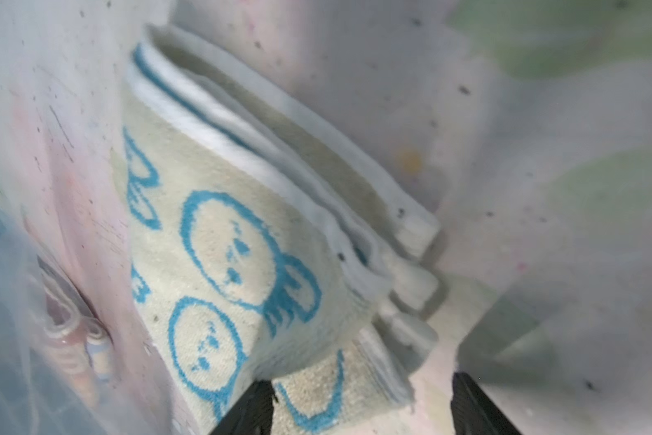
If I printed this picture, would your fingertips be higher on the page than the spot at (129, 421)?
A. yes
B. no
A. yes
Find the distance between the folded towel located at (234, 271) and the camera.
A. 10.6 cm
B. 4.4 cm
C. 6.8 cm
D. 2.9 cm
A. 10.6 cm
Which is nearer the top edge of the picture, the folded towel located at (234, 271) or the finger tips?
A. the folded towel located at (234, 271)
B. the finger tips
A. the folded towel located at (234, 271)
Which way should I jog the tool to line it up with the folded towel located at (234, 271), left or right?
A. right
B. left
B. left
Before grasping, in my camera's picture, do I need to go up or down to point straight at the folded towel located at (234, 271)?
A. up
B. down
A. up
